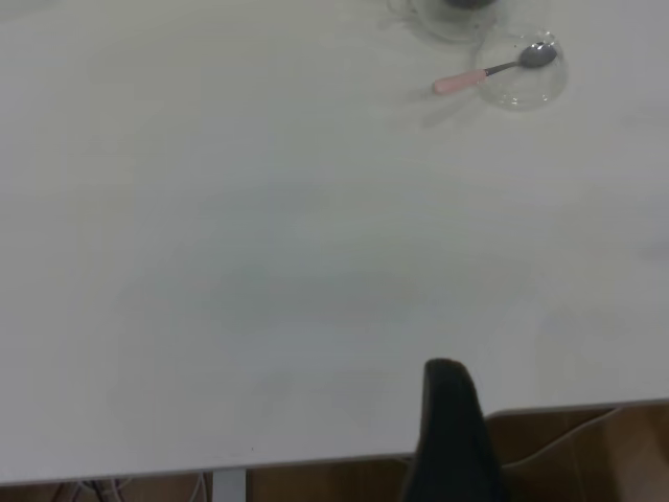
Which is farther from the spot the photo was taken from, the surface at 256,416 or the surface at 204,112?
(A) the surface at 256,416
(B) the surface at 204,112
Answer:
(B) the surface at 204,112
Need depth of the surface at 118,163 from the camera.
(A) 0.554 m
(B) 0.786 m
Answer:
(A) 0.554 m
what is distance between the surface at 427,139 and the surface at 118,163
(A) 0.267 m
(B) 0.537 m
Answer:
(A) 0.267 m
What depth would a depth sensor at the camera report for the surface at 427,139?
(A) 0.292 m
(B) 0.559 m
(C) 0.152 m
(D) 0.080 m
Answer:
(B) 0.559 m
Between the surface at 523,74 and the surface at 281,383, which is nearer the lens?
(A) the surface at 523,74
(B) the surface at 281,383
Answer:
(B) the surface at 281,383
